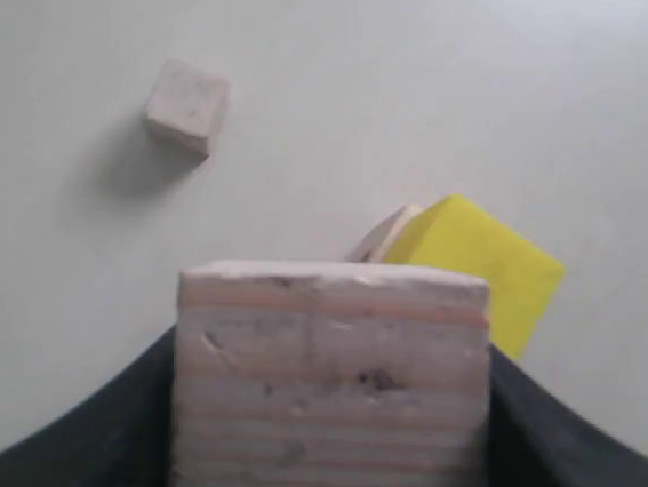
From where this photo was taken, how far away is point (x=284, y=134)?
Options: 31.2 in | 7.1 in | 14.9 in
14.9 in
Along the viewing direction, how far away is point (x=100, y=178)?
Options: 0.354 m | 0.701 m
0.354 m
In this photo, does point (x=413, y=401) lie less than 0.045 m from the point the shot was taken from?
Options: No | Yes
No
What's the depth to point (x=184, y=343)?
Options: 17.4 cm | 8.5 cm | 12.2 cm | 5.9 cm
8.5 cm
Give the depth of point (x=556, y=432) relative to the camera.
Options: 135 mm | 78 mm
78 mm
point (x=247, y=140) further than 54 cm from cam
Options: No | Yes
No
